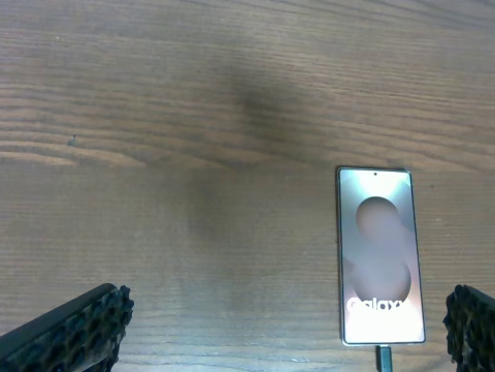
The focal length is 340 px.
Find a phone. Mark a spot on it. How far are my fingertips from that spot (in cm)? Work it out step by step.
Where the fingertips would meet: pixel (284, 305), depth ≈ 9.5 cm
Phone: pixel (378, 249), depth ≈ 31.7 cm
Ahead = object depth - fingertip depth = 31.7 - 9.5 = 22.2 cm
Right of the fingertips ≈ 8.7 cm
Down from the fingertips ≈ 2.6 cm
Distance = sqrt(ahead^2 + right^2 + down^2) = sqrt(22.2^2 + 8.7^2 + 2.6^2) = 24.0 cm
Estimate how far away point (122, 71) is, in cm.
33.7
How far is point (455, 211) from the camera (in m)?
0.349
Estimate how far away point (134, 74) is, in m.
0.338
